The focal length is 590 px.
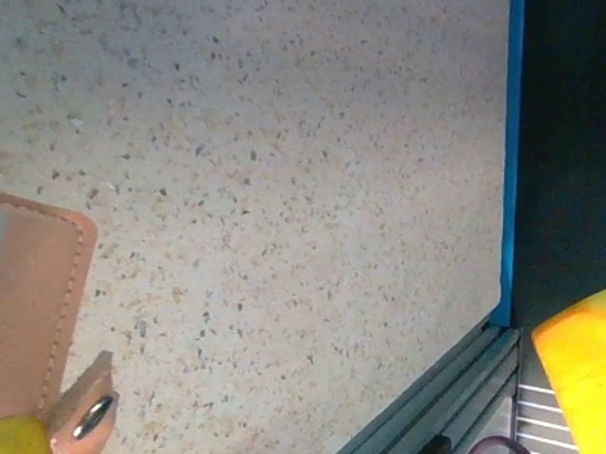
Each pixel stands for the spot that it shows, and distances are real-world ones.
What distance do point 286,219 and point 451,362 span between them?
26.4 centimetres

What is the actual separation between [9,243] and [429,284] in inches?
11.62

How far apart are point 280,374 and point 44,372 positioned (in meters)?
0.134

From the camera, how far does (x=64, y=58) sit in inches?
6.28

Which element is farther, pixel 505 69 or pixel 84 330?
pixel 505 69

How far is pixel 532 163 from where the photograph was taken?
22.16 inches

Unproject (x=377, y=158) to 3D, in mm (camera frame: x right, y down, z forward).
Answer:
(39, -36, 310)

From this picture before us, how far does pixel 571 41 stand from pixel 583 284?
0.227 m

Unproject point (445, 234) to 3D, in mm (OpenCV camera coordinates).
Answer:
(98, 5, 401)

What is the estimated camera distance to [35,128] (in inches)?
6.07

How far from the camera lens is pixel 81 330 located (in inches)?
6.69

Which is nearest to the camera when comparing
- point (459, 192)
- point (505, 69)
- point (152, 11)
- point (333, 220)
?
point (152, 11)

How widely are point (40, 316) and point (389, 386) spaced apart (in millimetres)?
252

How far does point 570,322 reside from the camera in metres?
0.132

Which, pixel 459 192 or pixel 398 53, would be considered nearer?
pixel 398 53

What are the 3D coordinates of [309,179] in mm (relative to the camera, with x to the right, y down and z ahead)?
(3, -20, 259)

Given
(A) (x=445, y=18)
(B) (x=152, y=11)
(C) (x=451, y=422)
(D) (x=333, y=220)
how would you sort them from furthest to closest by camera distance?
1. (C) (x=451, y=422)
2. (A) (x=445, y=18)
3. (D) (x=333, y=220)
4. (B) (x=152, y=11)

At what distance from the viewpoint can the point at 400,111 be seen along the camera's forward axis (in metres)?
0.328

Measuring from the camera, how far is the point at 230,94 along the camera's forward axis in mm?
213

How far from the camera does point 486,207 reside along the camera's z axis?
1.546 feet

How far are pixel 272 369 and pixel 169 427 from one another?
5.7cm

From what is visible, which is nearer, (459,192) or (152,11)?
(152,11)

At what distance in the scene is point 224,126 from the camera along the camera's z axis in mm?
212
